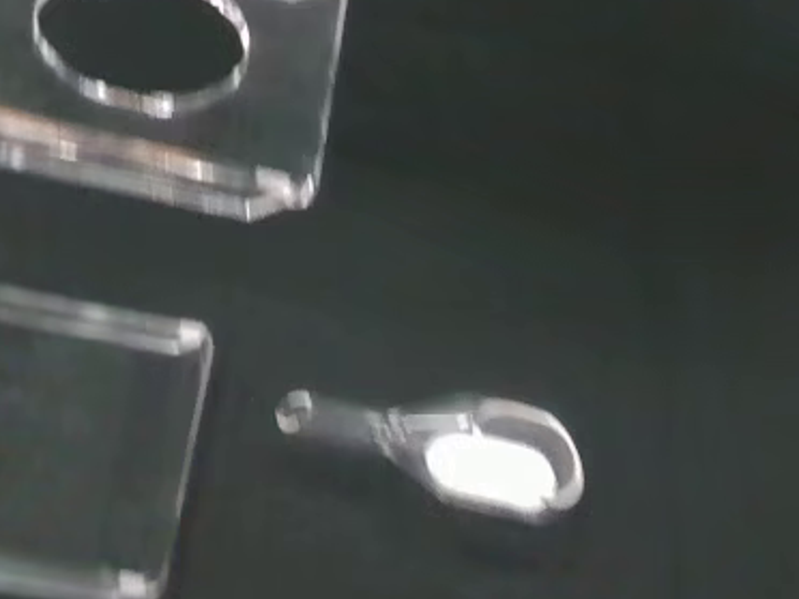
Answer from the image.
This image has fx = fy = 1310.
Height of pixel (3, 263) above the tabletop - 0.0 centimetres
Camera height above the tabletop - 39.8 centimetres
